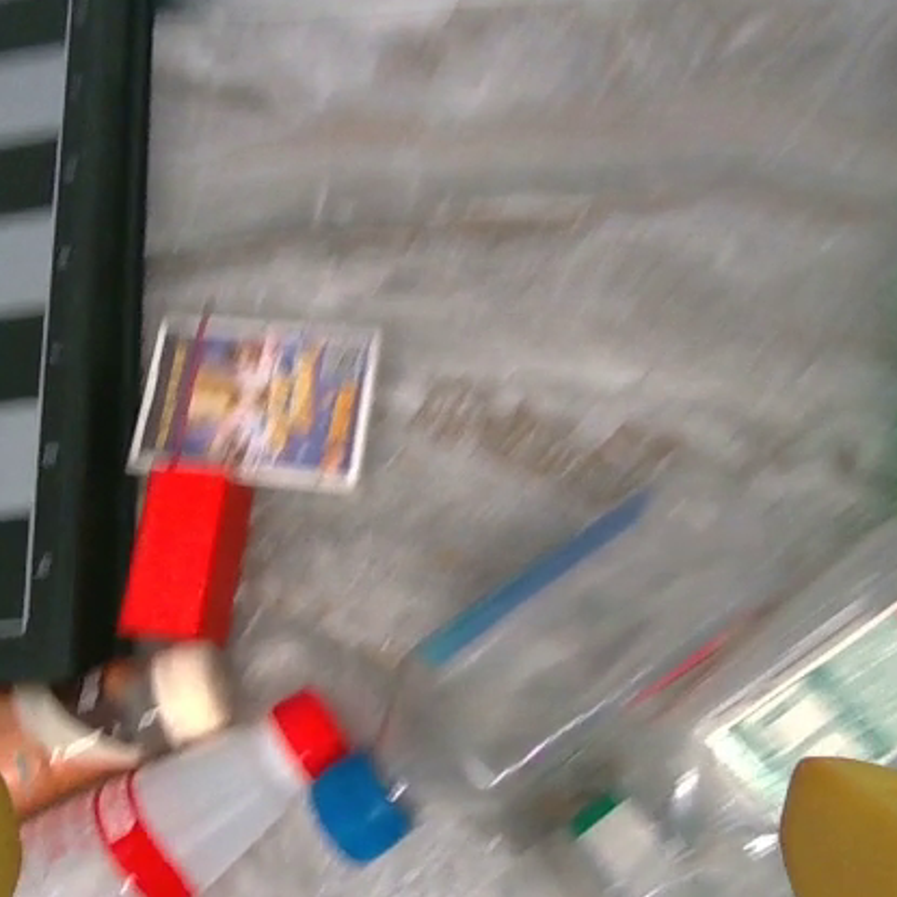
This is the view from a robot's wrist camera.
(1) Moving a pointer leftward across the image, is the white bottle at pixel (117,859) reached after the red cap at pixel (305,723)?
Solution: Yes
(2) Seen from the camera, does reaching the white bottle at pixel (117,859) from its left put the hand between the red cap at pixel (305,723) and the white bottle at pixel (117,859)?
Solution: No
